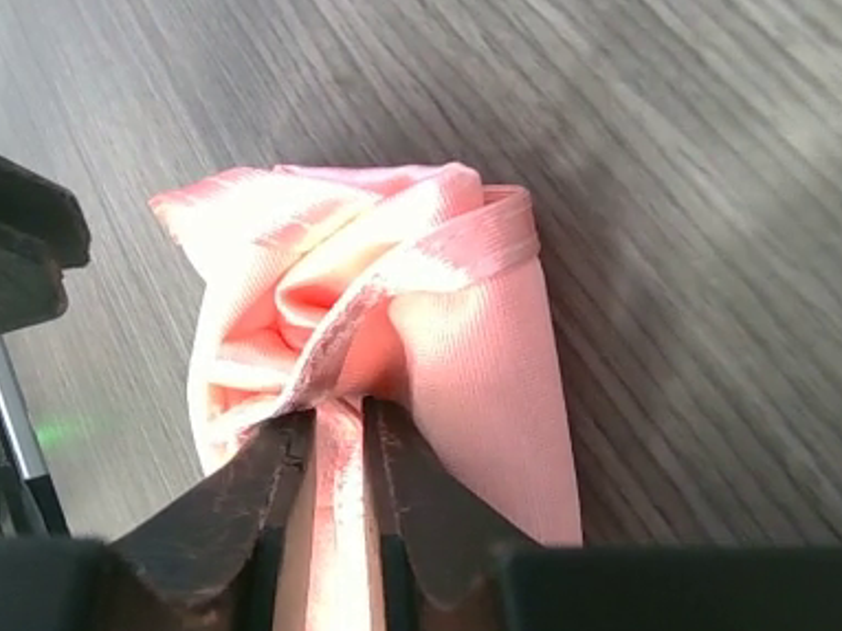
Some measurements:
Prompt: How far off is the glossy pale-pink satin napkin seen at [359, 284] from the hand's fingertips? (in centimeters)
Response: About 4.4 centimeters

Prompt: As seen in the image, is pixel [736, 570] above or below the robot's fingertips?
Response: Below

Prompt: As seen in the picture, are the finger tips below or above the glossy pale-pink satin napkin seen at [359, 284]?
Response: Below

